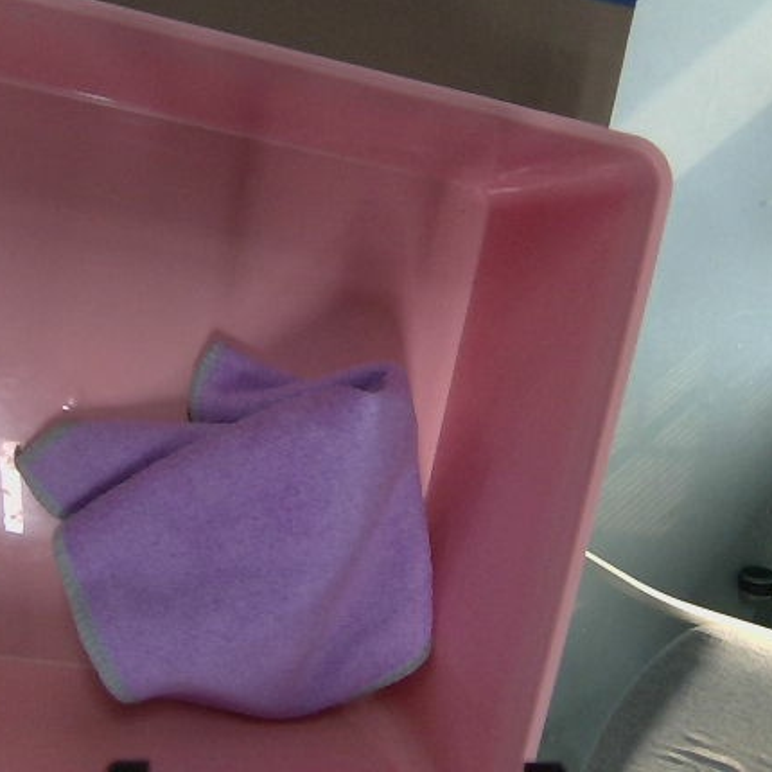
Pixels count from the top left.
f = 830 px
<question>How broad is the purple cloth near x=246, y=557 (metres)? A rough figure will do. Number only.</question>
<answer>0.14</answer>
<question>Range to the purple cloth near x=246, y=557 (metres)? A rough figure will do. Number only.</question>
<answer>0.29</answer>
